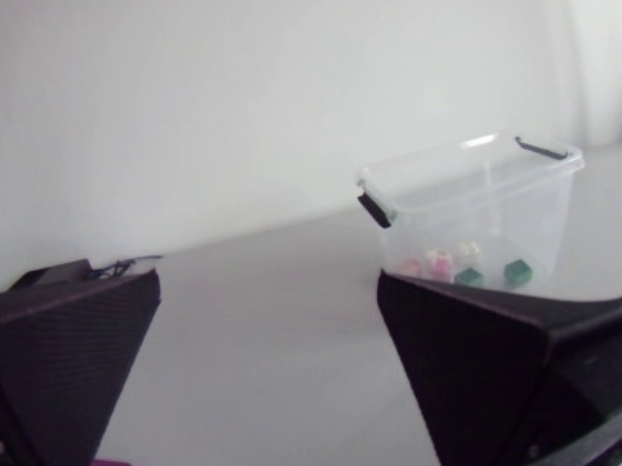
### Quick one: pixel x=227, y=51 nearer the lens than pixel x=370, y=177? Return a boolean.
false

### Any idea how far pixel x=19, y=162 is from pixel x=362, y=40 in centimetres?
90.8 cm

### In terms of depth, which comes first from the camera: pixel x=297, y=462 or pixel x=240, y=285?
pixel x=297, y=462

### What is the distance between the camera and pixel x=234, y=269 in centimetres?
67.6 cm

